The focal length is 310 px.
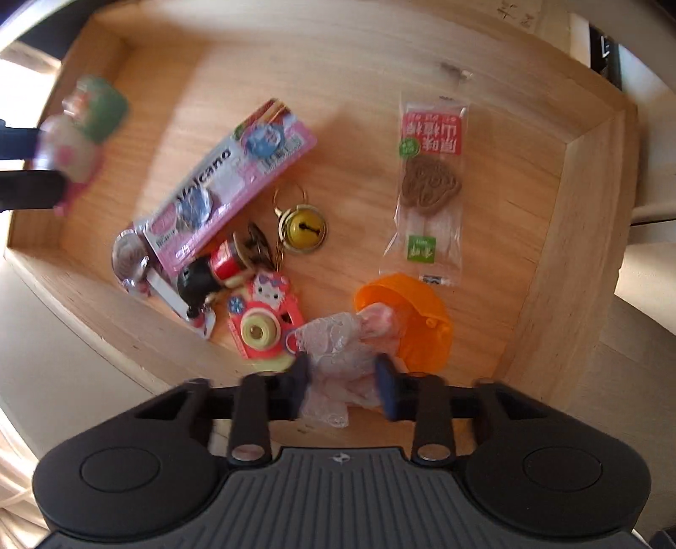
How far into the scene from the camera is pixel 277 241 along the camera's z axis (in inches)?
7.45

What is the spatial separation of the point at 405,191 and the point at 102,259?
249mm

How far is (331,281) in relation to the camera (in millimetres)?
189

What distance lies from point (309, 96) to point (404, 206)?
0.095 m

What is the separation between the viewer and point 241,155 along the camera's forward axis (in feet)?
0.555

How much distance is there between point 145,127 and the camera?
0.637 ft

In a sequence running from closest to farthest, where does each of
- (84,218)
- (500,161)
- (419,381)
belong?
(419,381) → (500,161) → (84,218)

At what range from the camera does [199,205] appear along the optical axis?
176 mm

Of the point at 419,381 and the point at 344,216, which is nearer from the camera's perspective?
the point at 419,381

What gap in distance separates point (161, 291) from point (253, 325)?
7.8 cm

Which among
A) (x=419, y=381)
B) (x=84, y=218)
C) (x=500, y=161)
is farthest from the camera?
(x=84, y=218)

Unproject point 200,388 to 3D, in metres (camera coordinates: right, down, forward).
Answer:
(-0.040, 0.030, 0.081)

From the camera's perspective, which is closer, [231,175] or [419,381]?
[419,381]

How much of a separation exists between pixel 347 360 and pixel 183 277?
0.124 metres

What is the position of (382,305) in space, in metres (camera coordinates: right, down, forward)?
(0.022, 0.011, 0.157)

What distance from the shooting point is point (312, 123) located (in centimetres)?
18.0

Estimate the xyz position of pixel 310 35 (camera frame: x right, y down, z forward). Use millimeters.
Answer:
(-20, -168, 163)

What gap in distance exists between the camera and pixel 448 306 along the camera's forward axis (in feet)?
0.590

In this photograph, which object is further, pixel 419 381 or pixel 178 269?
pixel 178 269

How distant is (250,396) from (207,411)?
0.045 ft

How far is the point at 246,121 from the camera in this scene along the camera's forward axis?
0.166m

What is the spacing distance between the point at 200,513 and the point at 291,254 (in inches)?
6.46

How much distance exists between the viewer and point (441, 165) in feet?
0.557
